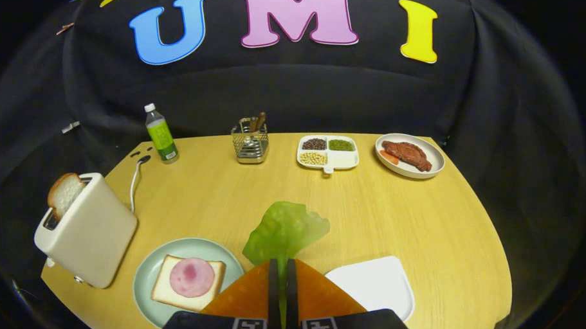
- How much is the distance from the plate located at (148, 274) to the white tray located at (376, 284)?
- 14.6 in
- Camera distance of the white tray located at (376, 284)?
- 9.5 in
- what is distance of the table located at (383, 216) to the camera
- 14.6 in
- Give me the range from the camera to the bottle located at (161, 135).
- 21.6 in
- Is the divided dish located at (329, 153) more in the foreground than the plate located at (148, 274)?
- no
